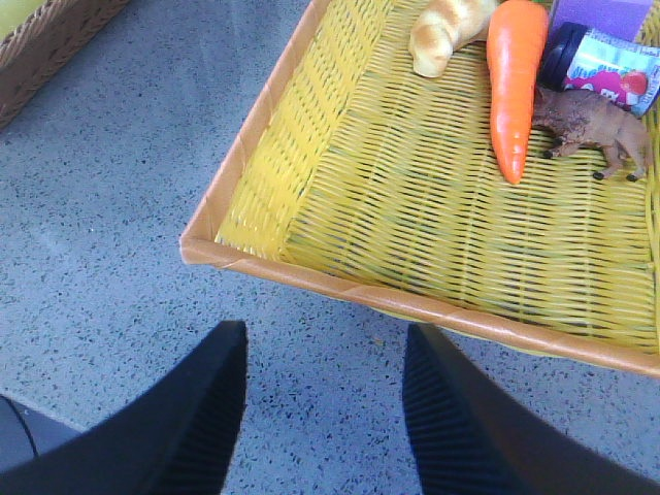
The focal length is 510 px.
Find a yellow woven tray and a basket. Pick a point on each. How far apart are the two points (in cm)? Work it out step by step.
Yellow woven tray: at (358, 190), depth ≈ 33.5 cm
Basket: at (60, 26), depth ≈ 40.1 cm
Offset across the image ≈ 26.6 cm
Depth offset = 40.1 - 33.5 = 6.6 cm
Straight-line distance = sqrt(offset across the image^2 + depth offset^2) = sqrt(26.6^2 + 6.6^2) = 27.4 cm
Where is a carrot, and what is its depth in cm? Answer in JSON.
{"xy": [519, 23], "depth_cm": 36.1}
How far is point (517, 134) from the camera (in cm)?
34.2
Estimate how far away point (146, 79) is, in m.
0.41
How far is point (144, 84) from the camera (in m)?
0.41
